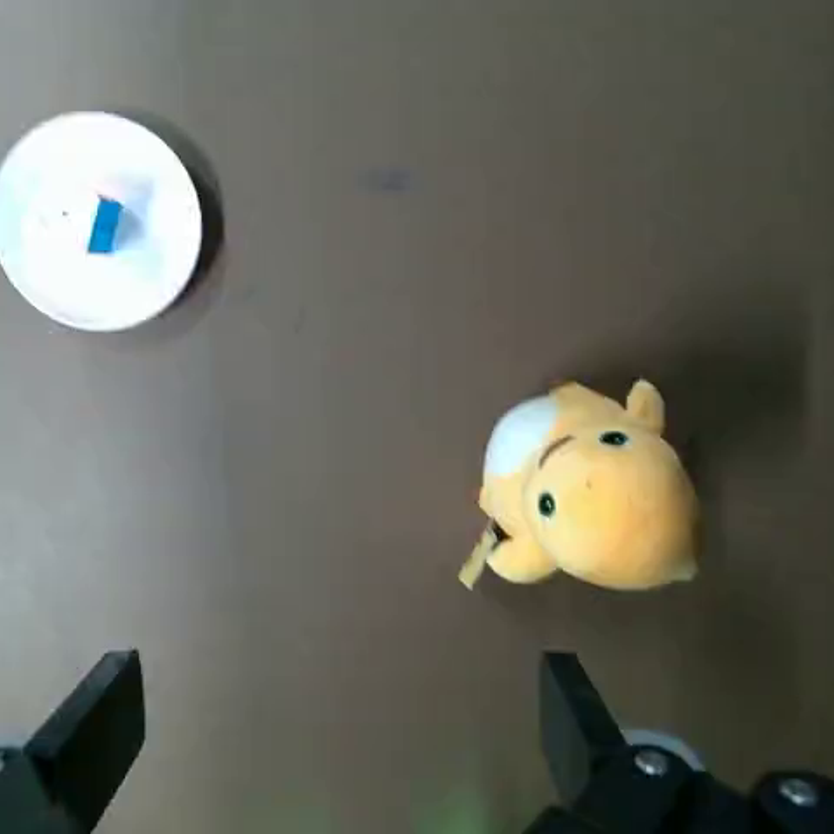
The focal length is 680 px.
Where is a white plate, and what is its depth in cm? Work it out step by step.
Location: (35, 263)
Endpoints: (17, 142), (177, 302)
Apparent size = sqrt((177 - 17)^2 + (302 - 142)^2) = 226 px
Actual size ≈ 19.2 cm
Depth = focal length * actual size / apparent size = 680 * 19.2 / 226 = 57.8 cm
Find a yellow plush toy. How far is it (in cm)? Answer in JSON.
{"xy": [591, 515], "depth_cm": 41.8}
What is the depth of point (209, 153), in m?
0.595
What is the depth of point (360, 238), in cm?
60.6
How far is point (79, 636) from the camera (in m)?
0.653
